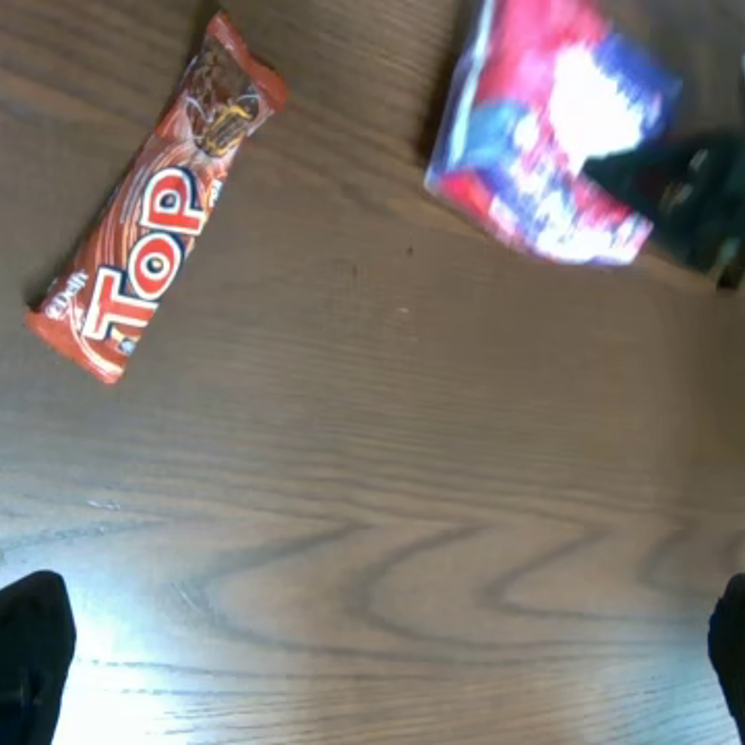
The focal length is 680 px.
Input: Distance the end effector must still advance to draw even with the orange-red candy bar at column 156, row 207? I need it in millimetres.
Output: 246
Input: What vertical correction in the tool frame aligns the tool tip with the orange-red candy bar at column 156, row 207? I need it in millimetres.
Output: up by 3
Input: You're trying to reach the orange-red candy bar at column 156, row 207. Move left or right?
Output: left
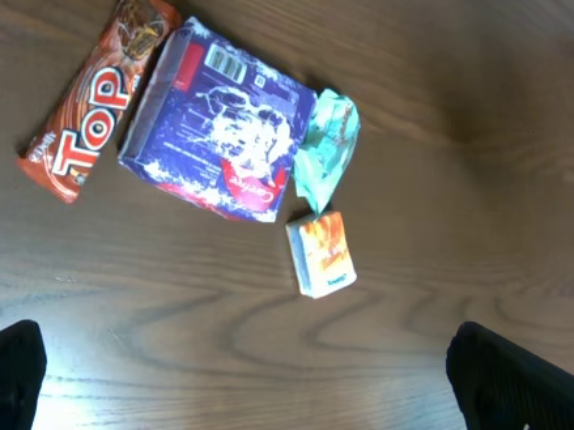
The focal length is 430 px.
Input: Distance the end effector must still advance to draw even with the barcode at column 236, row 66? I need it in millimetres.
Output: 262
Input: What vertical correction in the tool frame aligns the tool tip with the barcode at column 236, row 66? I need it in millimetres.
Output: up by 18
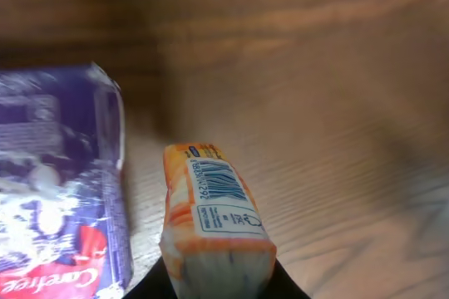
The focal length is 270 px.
Input: What vertical correction in the tool frame aligns the tool tip with the orange snack pack at column 214, row 208? I need it in millimetres.
Output: up by 23
